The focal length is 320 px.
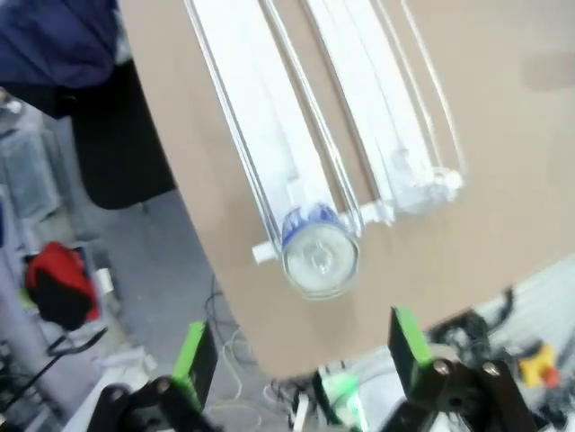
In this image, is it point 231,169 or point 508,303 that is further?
point 508,303

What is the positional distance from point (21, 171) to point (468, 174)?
1.566m

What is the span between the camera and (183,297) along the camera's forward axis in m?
1.338

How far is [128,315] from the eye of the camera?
1361 mm

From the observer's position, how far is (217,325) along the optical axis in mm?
1368

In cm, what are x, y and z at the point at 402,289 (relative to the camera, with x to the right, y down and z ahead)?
(12.9, 6.8, 37.1)

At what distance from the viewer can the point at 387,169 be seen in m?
0.332

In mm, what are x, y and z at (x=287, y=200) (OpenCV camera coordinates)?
(-7, -34, 339)

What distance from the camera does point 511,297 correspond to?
521mm

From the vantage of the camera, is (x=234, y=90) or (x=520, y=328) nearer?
(x=234, y=90)

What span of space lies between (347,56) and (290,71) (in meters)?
0.063

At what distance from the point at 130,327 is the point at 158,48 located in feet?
4.612

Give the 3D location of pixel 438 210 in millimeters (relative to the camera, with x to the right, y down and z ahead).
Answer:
(168, -26, 350)

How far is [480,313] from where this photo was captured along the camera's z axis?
534mm

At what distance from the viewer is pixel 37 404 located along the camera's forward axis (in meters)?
1.398

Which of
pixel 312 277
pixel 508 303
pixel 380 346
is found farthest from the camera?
pixel 508 303

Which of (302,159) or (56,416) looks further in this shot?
(56,416)

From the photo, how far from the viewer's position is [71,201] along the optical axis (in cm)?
124.3

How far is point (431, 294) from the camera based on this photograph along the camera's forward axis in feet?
1.227

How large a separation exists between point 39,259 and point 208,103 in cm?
121.9

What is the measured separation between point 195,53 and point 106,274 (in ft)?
3.919

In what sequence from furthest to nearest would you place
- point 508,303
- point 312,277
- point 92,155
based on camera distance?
point 92,155 → point 508,303 → point 312,277

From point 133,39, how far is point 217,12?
0.104 m
